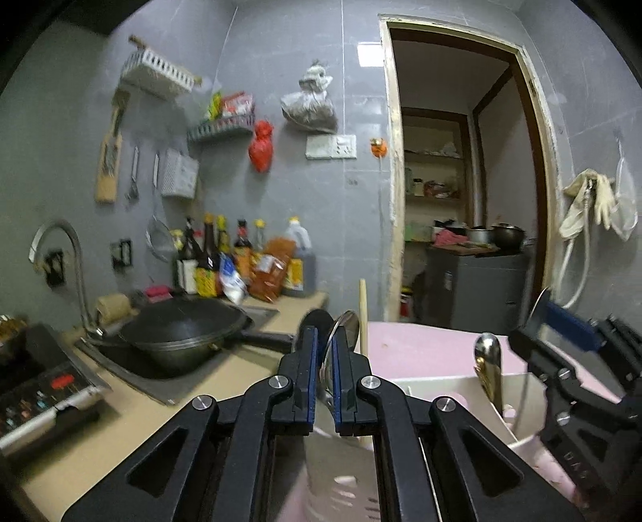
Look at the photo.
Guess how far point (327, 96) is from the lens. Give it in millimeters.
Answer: 714 millimeters
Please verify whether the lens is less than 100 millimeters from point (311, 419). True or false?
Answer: True
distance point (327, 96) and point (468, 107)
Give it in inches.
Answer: 69.5 inches
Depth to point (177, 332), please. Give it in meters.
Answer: 0.381 meters
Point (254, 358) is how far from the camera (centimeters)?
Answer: 39.2 centimeters
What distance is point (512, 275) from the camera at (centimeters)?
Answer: 104.1 centimeters
